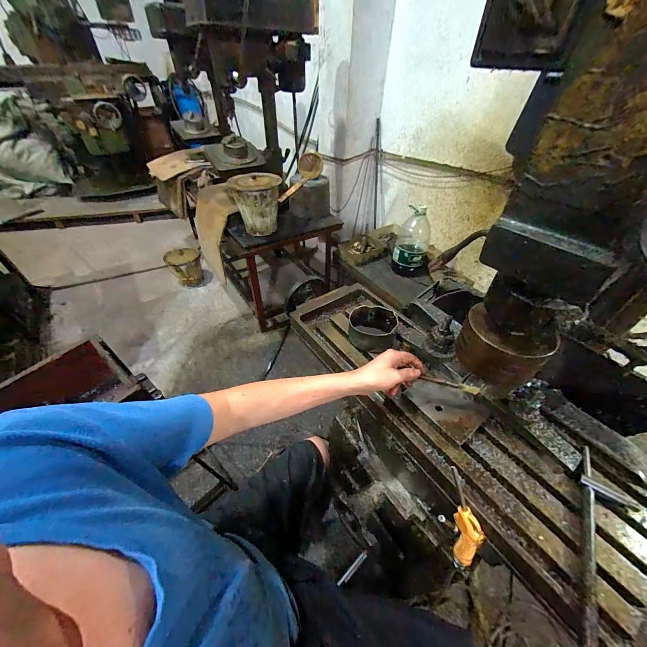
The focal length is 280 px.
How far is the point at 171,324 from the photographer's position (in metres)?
1.924

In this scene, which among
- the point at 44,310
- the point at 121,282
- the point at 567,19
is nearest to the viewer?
the point at 567,19

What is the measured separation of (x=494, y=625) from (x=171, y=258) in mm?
2526

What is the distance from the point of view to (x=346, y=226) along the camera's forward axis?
7.502 ft

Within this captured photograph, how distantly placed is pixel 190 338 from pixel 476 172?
193.3 cm

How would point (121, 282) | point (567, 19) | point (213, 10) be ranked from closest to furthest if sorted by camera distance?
point (567, 19), point (213, 10), point (121, 282)

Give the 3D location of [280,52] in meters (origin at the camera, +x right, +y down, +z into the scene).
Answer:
(-0.200, -1.254, 1.294)

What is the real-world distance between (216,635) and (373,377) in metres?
0.326

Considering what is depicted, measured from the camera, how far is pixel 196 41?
1.401m

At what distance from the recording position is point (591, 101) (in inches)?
9.30

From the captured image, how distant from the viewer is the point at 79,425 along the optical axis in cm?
24.6

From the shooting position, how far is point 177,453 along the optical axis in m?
0.333

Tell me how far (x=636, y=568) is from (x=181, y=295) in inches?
92.46

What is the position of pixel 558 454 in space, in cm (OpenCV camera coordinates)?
(37.7, 21.1, 45.0)

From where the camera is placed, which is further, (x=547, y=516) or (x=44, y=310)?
(x=44, y=310)

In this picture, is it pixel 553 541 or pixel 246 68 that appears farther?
pixel 246 68

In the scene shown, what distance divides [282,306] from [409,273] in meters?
0.864

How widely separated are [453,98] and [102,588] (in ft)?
6.759

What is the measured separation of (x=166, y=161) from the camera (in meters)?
2.027

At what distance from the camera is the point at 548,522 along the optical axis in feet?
1.341

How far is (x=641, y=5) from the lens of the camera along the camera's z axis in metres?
0.198

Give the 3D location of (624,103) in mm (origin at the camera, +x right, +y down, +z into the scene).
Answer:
(238, -174, 222)

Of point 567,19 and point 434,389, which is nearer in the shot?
point 567,19
